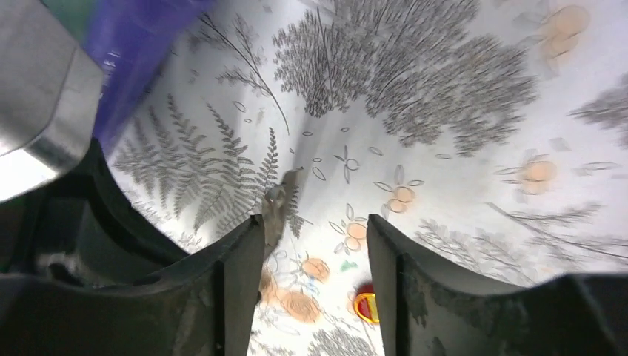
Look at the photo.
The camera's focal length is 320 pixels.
Along the camera's viewing axis, the surface at (31,91) is 0.062 meters out.
In camera coordinates, the surface at (314,330) has a depth of 0.236 meters.
Looking through the camera, the surface at (563,104) is about 0.130 meters away.
Seen from the camera, the surface at (312,78) lies at a depth of 0.163 meters.
The scene depth at the surface at (241,282) is 0.106 meters.
